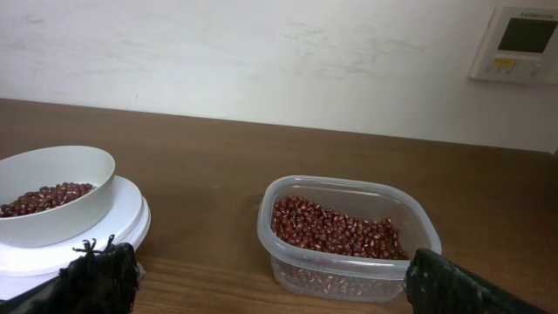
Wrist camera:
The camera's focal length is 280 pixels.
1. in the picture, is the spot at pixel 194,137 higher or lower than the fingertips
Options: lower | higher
higher
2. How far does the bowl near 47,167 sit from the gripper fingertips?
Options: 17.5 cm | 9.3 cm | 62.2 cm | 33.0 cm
33.0 cm
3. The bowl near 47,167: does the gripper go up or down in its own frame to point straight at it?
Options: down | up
down
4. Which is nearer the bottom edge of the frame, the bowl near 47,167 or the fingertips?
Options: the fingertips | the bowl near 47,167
the fingertips
